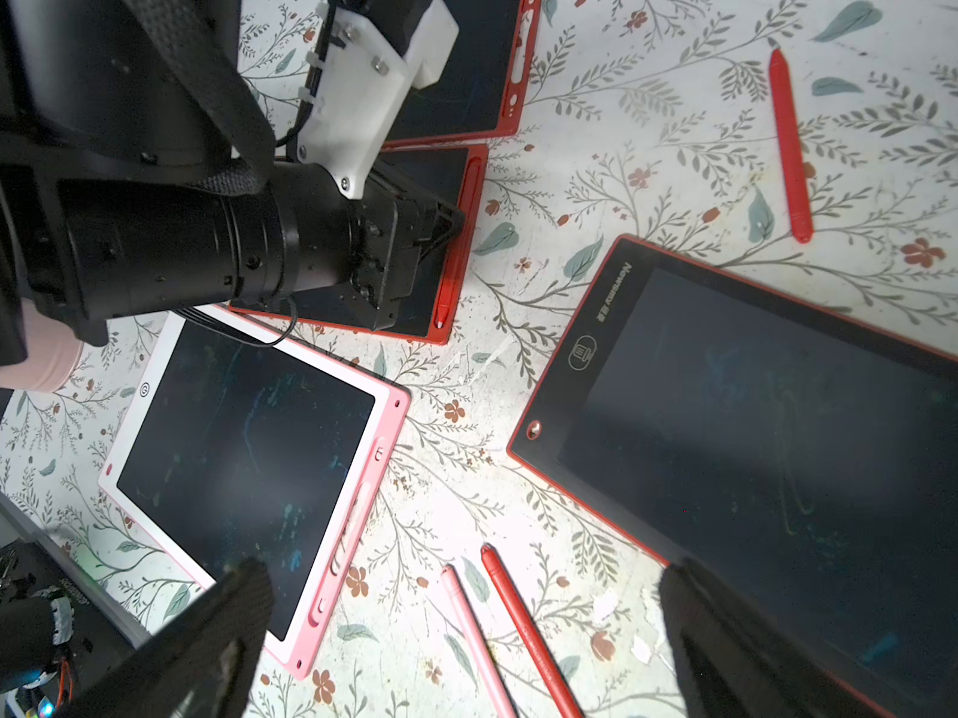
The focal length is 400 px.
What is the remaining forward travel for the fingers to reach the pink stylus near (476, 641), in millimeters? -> 73
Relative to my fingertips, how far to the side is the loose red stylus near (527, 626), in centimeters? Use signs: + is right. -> +2.9
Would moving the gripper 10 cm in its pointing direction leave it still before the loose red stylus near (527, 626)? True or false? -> False.
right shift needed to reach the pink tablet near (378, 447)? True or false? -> False.
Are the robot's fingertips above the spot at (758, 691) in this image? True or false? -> True.
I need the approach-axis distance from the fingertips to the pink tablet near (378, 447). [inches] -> 6.2
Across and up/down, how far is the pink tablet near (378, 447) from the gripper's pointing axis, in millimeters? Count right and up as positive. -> (-67, -90)
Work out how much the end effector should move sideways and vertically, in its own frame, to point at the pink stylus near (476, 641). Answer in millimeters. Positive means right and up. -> (+1, -150)
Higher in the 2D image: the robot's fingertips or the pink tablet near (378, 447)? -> The pink tablet near (378, 447).
